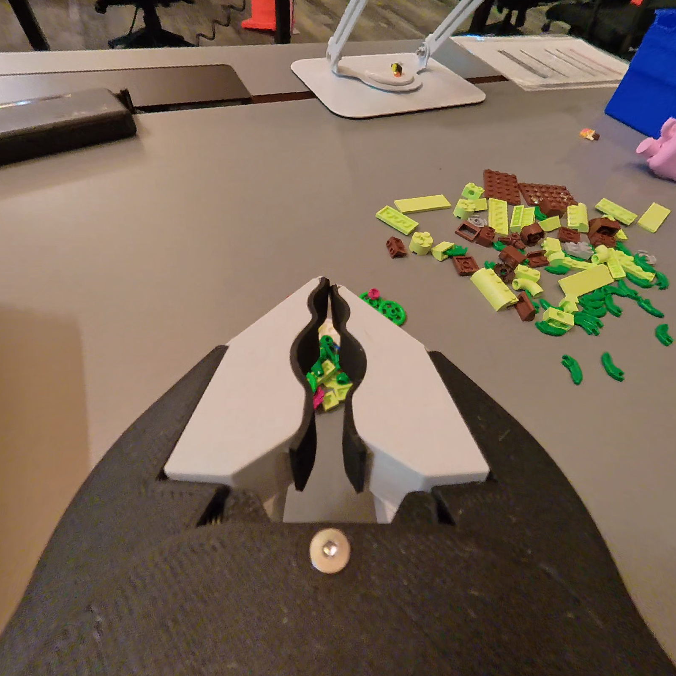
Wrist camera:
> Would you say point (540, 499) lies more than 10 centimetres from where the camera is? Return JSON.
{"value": false}
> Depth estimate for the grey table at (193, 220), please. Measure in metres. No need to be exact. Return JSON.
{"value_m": 0.25}
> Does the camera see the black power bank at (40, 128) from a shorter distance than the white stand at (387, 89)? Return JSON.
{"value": true}
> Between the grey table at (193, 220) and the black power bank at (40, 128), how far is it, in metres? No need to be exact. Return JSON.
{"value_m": 0.15}
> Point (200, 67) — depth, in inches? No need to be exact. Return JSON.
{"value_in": 16}
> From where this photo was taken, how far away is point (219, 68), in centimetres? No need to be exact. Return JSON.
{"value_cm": 41}
